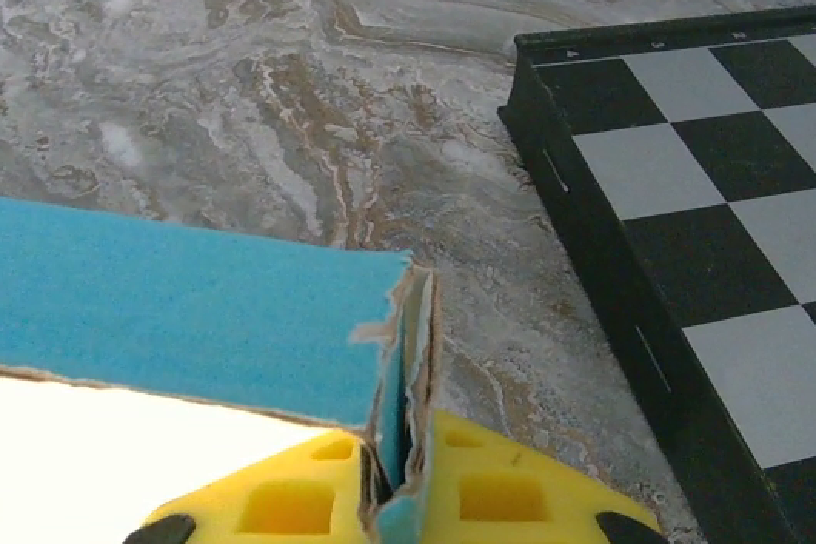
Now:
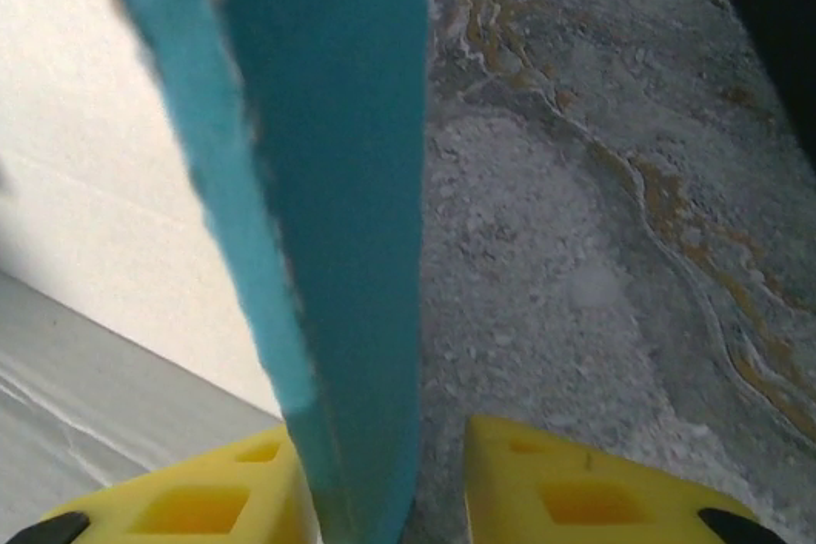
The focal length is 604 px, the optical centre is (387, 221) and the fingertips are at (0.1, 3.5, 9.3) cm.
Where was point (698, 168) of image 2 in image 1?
[541, 375]
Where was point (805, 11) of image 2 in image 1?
[606, 255]
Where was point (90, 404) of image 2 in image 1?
out of view
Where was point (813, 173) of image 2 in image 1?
[623, 375]
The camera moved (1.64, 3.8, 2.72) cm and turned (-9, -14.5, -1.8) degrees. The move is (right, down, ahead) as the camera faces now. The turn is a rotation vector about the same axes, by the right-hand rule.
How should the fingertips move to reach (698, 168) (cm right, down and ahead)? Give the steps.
Same point in image 1: (541, 375)
Lens distortion: small
Without the rotation = (541, 375) rotated by (9, 14.5, 1.8) degrees = (708, 295)
Disparity in y = 295 - 168 = 127 px
Pixels from centre = 295 - 221 = 74 px
Depth = (focal length × move down - pixels from centre × move ahead) / disparity = (604 × 3.8 - 74 × 2.72) / 127 = (2295.2 - 201.28) / 127 = 2093.92 / 127 = 16.5 cm
Right of the camera = (x - centre x) × depth / focal length = (698 - 387) × 16.5 / 604 = 8.5 cm
Down from the camera = (y - centre y) × depth / focal length = (168 - 221) × 16.5 / 604 = -1.4 cm
Offset = (right, down, depth) - fingertips = (8.5, -1.4, 16.5) - (0.1, 3.5, 9.3) = (8.4, -4.9, 7.2) cm
If I closed now, would that point be between the fingertips? no
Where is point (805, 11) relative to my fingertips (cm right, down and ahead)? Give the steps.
Same point in image 1: (606, 255)
Lens distortion: small
Without the rotation = (606, 255) rotated by (9, 14.5, 1.8) degrees = (802, 168)
Disparity in y = 168 - 11 = 157 px
Pixels from centre = 168 - 221 = -53 px
Depth = (focal length × move down - pixels from centre × move ahead) / disparity = (604 × 3.8 - (-53) × 2.72) / 157 = (2295.2 - (-144.16)) / 157 = 2439.36 / 157 = 15.5 cm
Right of the camera ≈ 10.9 cm
Down from the camera ≈ -5.5 cm
Offset = (right, down, depth) - fingertips = (10.9, -5.5, 15.5) - (0.1, 3.5, 9.3) = (10.8, -9.0, 6.2) cm
If I closed now, would that point be between the fingertips? no
